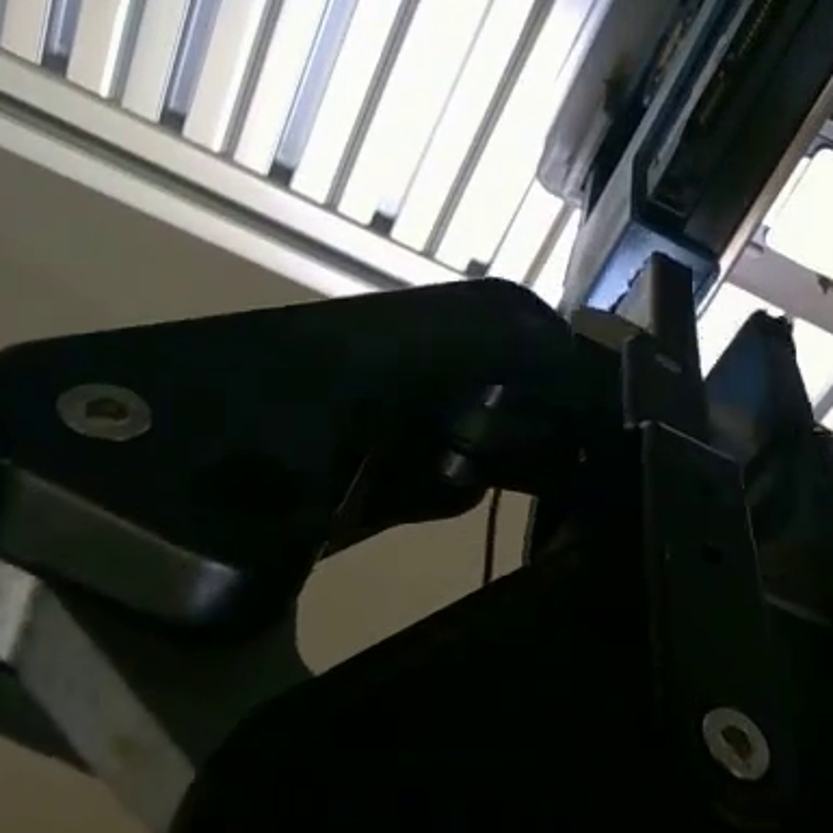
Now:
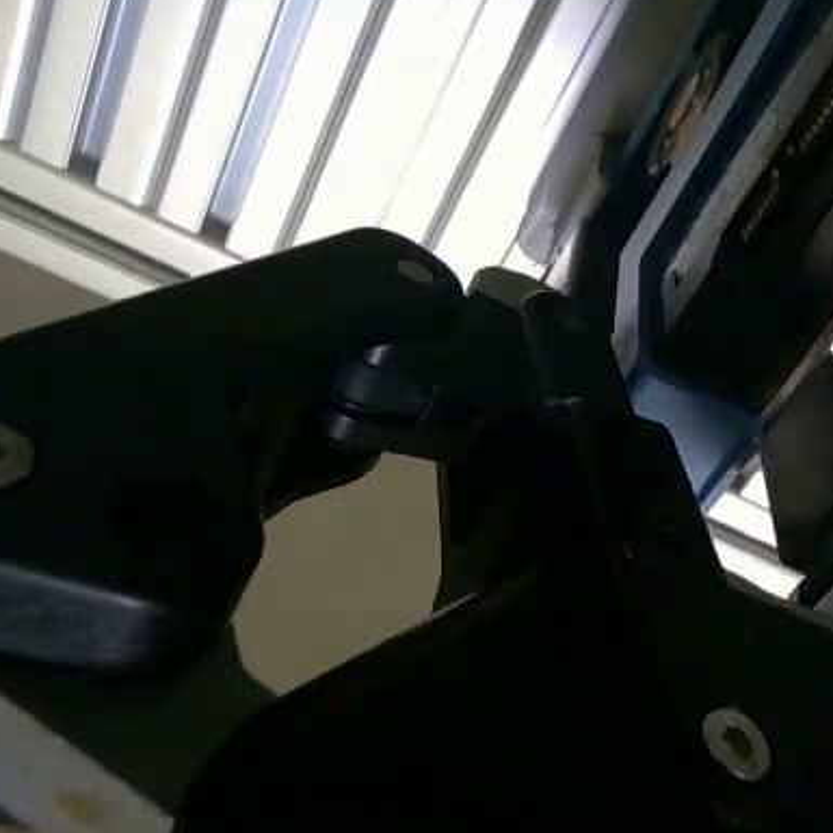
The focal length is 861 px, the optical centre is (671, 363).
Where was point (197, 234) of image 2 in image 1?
[266, 177]
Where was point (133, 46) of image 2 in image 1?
[213, 17]
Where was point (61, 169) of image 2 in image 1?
[154, 122]
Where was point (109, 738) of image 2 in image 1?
on the gripper
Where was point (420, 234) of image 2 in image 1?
[455, 175]
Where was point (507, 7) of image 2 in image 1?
out of view
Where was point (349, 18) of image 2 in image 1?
out of view
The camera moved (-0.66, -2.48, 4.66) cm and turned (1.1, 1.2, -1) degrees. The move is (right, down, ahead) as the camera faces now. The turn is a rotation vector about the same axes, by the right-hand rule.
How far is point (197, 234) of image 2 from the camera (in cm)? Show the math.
In image 1: (266, 177)
Lens distortion: small
With the camera's turn undone = (266, 177) rotated by (-1.1, -1.2, 1) degrees = (249, 185)
Parallax in x = 249 - 197 = 52 px
Pixels from centre = 249 - 671 = -422 px
Depth = (focal length · move right - pixels from centre · move ahead) / parallax = (861 · (-0.66) - (-422) · 4.66) / 52 = (-568.26 - (-1966.52)) / 52 = 1398.26 / 52 = 26.9 cm
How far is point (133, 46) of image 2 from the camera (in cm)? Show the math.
In image 1: (213, 17)
Lens distortion: small
With the camera's turn undone = (213, 17) rotated by (-1.1, -1.2, 1) degrees = (199, 24)
Parallax in x = 199 - 133 = 66 px
Pixels from centre = 199 - 671 = -472 px
Depth = (focal length · move right - pixels from centre · move ahead) / parallax = (861 · (-0.66) - (-472) · 4.66) / 66 = (-568.26 - (-2199.52)) / 66 = 1631.26 / 66 = 24.7 cm
